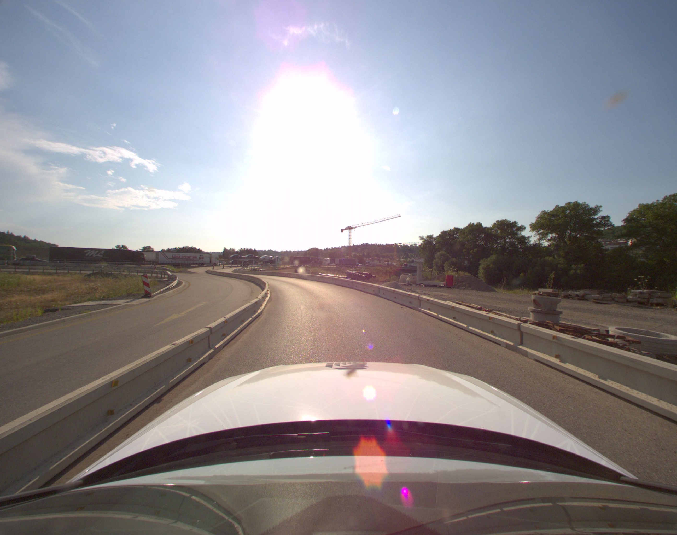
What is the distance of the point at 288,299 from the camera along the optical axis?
12.1 metres

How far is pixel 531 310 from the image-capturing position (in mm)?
6186

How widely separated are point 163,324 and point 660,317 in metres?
14.4

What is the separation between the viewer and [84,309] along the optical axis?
9.73 metres

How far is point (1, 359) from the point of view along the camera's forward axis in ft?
14.8

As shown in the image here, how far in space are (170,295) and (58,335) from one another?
357 inches

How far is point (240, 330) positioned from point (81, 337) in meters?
3.62

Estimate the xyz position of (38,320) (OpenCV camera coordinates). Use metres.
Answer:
(-9.23, 1.62, 7.66)

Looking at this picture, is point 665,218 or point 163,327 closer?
point 163,327

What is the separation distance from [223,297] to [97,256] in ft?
231

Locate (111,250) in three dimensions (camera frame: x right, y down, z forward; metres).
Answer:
(-56.80, -3.81, 62.05)

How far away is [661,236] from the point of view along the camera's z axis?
71.2 m

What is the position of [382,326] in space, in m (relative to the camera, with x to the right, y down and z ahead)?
(0.98, 1.49, 6.29)

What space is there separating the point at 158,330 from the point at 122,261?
251 feet

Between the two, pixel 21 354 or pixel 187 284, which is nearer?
pixel 21 354

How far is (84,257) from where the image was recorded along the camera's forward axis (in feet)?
192

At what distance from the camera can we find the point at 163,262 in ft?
231

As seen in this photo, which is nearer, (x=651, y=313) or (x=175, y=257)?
(x=651, y=313)

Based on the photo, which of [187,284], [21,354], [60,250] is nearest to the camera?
[21,354]

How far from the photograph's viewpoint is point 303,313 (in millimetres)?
8426

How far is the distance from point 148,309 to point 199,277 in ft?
86.4

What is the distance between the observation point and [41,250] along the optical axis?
231 ft

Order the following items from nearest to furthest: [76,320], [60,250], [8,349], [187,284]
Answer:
[8,349] → [76,320] → [187,284] → [60,250]
